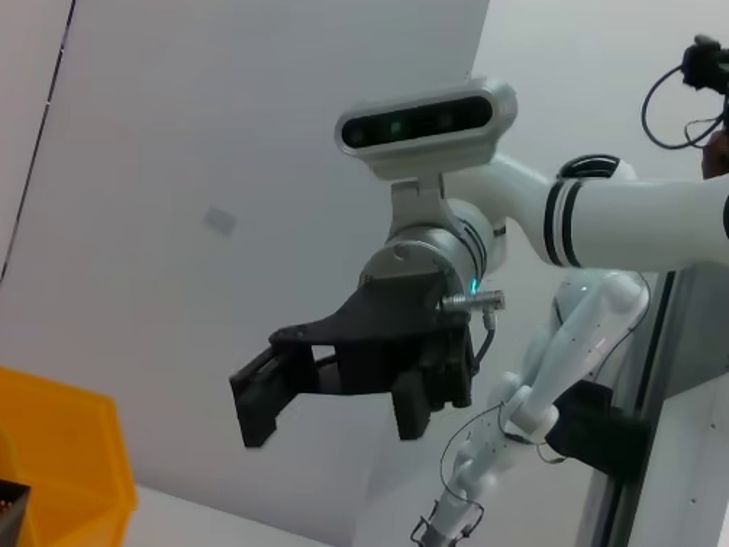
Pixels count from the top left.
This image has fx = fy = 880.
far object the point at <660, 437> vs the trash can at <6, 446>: the point at <660, 437>
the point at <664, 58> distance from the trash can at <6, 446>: 7 ft
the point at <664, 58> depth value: 7 ft
